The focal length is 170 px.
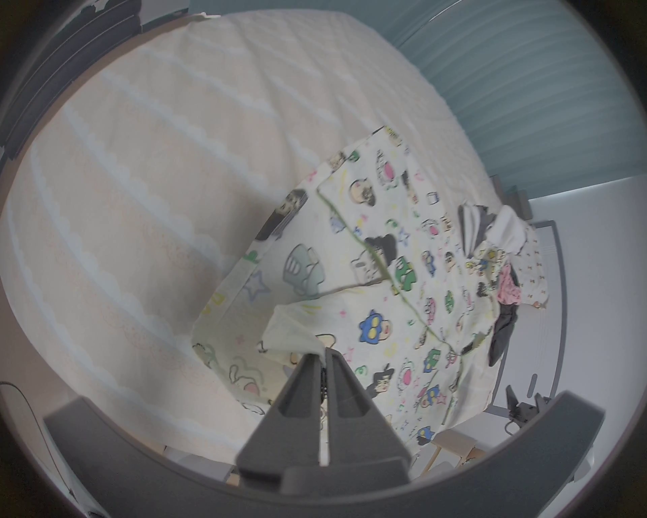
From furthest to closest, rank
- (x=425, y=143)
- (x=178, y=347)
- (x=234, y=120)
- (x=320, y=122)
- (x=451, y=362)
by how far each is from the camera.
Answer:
(x=425, y=143) > (x=451, y=362) > (x=320, y=122) > (x=234, y=120) > (x=178, y=347)

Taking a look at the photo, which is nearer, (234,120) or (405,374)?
(234,120)

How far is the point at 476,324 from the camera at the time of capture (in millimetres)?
295

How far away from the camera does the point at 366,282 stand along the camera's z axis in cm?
19.1

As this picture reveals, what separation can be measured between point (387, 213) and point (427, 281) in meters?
0.139

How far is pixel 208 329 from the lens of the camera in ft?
0.370

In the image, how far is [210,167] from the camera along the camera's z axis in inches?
5.22

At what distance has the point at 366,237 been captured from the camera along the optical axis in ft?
0.648

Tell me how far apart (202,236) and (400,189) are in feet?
0.876

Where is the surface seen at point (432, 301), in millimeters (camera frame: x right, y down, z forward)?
(193, 76, 272)

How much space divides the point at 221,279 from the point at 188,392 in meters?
0.104

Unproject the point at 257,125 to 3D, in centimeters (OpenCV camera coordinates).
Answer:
(-7.1, -14.4, 15.4)

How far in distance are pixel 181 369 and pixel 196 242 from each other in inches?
4.14

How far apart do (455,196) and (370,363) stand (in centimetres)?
46.6

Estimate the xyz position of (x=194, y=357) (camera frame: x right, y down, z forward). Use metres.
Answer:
(-0.103, 0.079, 0.109)

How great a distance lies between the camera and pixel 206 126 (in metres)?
0.131

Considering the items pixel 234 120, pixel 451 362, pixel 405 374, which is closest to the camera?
pixel 234 120

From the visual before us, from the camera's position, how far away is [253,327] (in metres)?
0.128

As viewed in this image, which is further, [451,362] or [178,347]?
[451,362]

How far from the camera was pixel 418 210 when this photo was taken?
275mm

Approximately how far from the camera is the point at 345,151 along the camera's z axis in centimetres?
20.2

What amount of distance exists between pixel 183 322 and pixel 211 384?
5.6 cm
